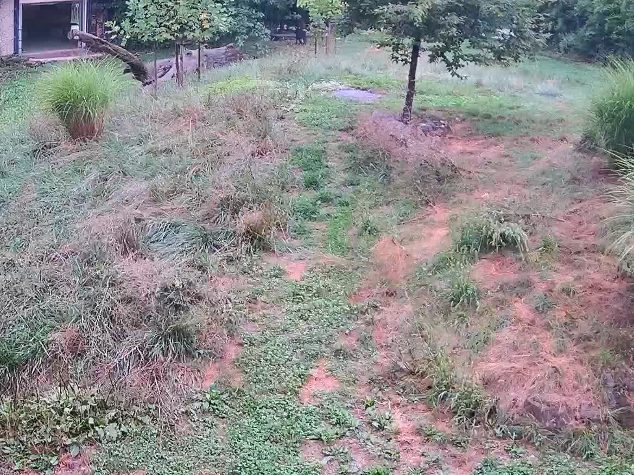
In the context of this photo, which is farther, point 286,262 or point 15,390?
point 286,262

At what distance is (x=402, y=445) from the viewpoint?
4510 millimetres

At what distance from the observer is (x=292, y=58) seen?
14.3 metres

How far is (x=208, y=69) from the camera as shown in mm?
14517

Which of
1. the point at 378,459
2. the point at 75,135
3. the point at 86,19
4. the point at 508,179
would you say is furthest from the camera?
the point at 86,19

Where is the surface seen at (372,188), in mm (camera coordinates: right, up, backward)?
(490, 431, -7414)

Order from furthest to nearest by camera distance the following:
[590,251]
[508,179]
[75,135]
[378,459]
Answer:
[75,135] → [508,179] → [590,251] → [378,459]

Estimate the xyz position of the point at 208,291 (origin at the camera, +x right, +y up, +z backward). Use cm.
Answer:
(-73, -36, -566)

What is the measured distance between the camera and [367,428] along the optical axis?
4.64 meters

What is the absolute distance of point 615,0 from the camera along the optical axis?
14.8 metres

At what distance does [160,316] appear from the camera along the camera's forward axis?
5.36 m

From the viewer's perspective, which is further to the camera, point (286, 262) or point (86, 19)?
point (86, 19)

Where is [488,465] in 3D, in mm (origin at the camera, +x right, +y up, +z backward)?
(890, -1186, -4362)

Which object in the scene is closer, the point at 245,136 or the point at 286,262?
the point at 286,262

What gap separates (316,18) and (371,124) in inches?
272

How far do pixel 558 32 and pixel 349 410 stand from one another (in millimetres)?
13948

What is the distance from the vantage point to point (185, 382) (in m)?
4.99

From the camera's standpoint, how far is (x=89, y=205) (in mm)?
7093

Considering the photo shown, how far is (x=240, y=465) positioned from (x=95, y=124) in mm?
5366

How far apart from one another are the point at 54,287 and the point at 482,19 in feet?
16.9

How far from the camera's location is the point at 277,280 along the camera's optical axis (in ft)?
19.8

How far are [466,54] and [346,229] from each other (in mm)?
3059

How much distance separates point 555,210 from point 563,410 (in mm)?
2303
